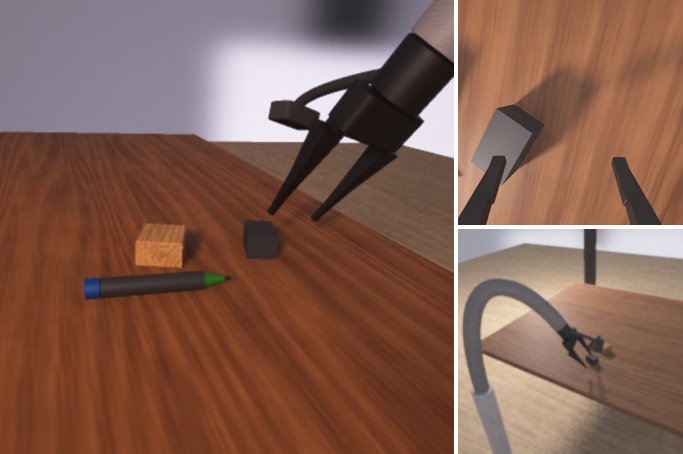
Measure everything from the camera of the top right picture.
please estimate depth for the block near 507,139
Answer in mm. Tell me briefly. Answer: 123mm or so.
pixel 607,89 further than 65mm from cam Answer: yes
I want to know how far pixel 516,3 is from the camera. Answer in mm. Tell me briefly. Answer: Maybe 133mm.
